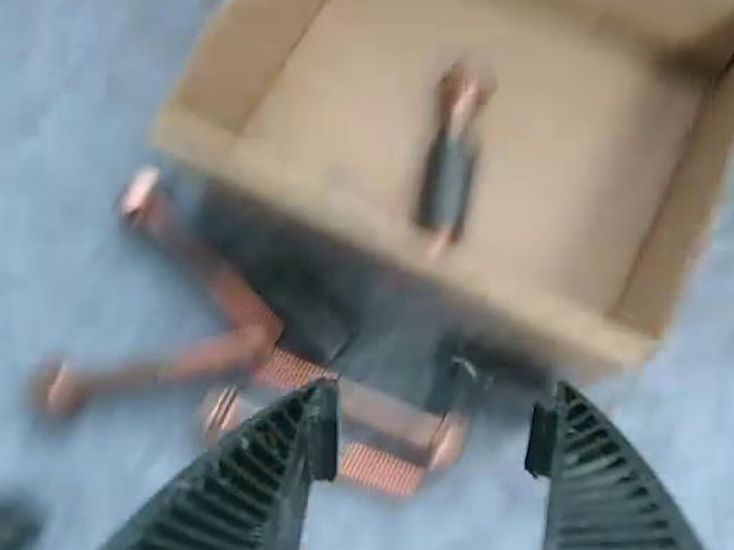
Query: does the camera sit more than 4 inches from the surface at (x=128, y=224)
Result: Yep
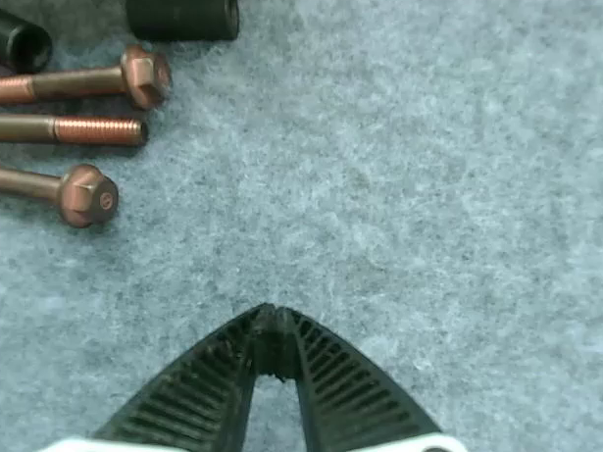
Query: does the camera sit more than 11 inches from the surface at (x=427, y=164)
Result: Nope
